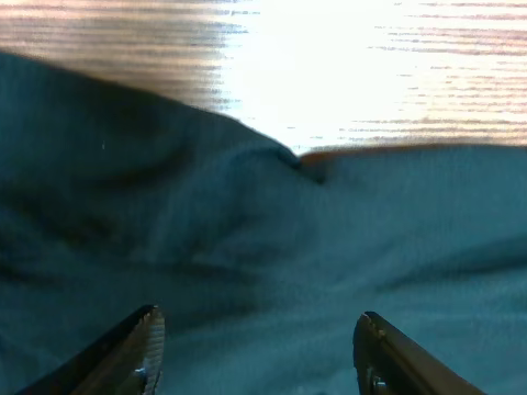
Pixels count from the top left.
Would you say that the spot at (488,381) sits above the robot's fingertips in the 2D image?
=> no
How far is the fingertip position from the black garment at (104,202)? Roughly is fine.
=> 100 mm
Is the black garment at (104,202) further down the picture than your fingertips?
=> no
